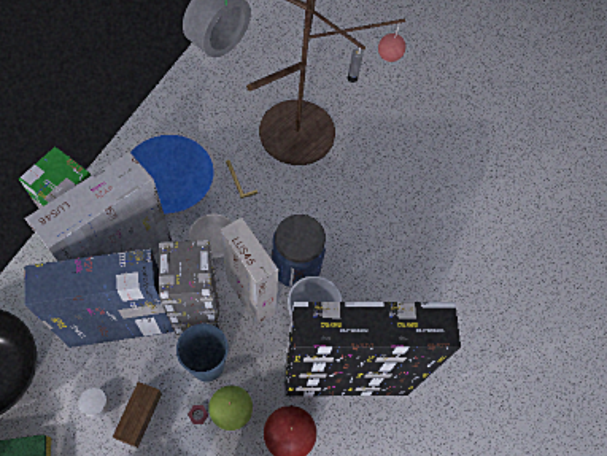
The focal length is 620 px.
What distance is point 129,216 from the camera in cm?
88.7

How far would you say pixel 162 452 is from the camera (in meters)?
0.90

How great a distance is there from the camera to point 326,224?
3.528ft

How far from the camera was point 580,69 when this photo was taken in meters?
1.26

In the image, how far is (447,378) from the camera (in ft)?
3.18

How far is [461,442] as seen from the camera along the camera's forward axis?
92.8 cm

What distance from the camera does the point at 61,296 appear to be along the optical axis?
779 millimetres

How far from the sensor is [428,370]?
806 mm

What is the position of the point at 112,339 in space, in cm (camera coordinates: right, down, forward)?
(-29.5, 17.2, 95.1)

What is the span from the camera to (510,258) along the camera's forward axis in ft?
3.51
